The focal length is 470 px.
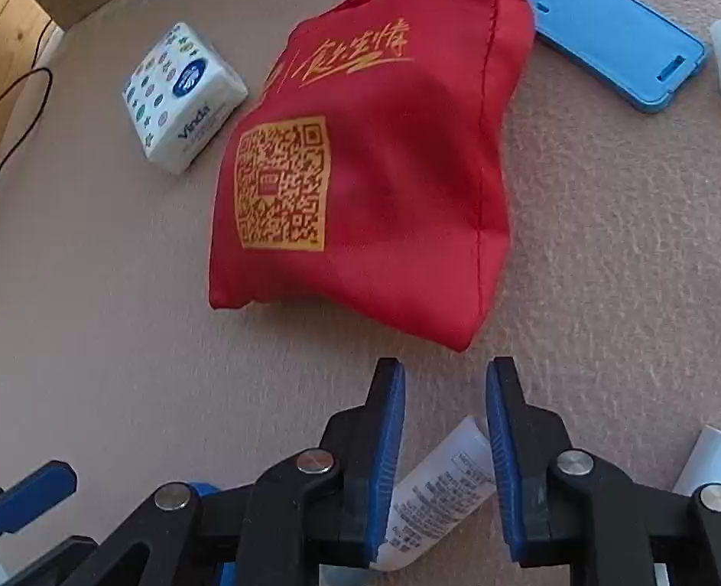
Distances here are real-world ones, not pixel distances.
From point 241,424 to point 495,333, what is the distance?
0.336ft

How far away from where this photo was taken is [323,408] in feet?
0.515

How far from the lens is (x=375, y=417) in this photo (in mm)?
98

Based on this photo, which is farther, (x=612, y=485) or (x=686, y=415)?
(x=686, y=415)

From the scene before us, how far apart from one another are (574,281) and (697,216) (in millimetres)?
42

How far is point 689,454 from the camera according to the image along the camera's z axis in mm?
100

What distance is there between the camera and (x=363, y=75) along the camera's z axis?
112 millimetres

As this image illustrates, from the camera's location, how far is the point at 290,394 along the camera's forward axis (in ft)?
0.539

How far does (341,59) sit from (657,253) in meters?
0.105

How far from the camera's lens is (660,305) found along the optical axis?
11.1 cm

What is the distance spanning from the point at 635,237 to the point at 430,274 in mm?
61

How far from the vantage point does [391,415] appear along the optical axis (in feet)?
0.330

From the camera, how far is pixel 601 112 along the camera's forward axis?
0.418 feet

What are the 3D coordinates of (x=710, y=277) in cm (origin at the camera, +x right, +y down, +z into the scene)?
(9.6, -0.2, 10.4)

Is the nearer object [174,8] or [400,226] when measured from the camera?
[400,226]

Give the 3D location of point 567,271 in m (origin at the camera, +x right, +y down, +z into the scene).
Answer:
(0.059, -0.005, 0.126)

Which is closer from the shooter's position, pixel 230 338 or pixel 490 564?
pixel 490 564
